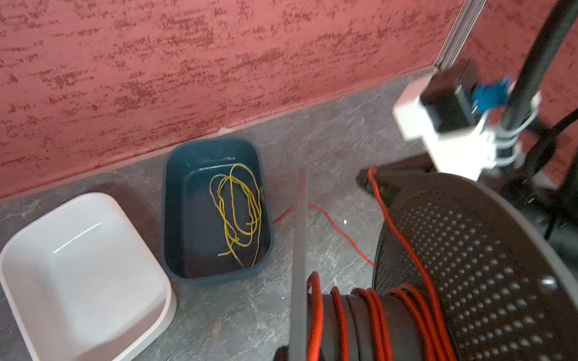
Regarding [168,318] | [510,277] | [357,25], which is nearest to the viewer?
[510,277]

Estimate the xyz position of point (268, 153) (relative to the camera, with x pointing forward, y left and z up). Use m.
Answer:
(0.587, 0.043, 0.051)

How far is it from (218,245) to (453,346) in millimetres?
413

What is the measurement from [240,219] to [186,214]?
0.097 meters

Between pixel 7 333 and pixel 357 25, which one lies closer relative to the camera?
pixel 7 333

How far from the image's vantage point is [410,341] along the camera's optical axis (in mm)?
105

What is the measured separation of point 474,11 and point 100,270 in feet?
3.058

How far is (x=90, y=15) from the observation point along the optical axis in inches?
15.67

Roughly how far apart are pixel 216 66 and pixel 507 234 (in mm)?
529

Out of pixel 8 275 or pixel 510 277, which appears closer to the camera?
pixel 510 277

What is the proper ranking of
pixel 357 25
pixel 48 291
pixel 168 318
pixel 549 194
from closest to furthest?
pixel 549 194 → pixel 168 318 → pixel 48 291 → pixel 357 25

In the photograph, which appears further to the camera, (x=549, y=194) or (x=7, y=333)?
(x=7, y=333)

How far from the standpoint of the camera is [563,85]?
565 mm

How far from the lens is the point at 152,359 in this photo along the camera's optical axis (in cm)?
38.0

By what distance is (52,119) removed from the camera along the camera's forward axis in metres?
0.475

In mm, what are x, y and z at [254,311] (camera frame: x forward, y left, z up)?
(418, 53, -190)

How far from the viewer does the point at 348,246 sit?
0.478 m

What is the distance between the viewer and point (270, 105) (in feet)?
2.129

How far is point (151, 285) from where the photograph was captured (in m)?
0.431

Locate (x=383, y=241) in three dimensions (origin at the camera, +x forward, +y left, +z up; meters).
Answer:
(0.176, -0.062, -0.037)

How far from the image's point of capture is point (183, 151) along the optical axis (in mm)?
509

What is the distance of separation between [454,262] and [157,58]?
0.508m

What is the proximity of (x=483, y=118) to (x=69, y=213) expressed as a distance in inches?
21.42
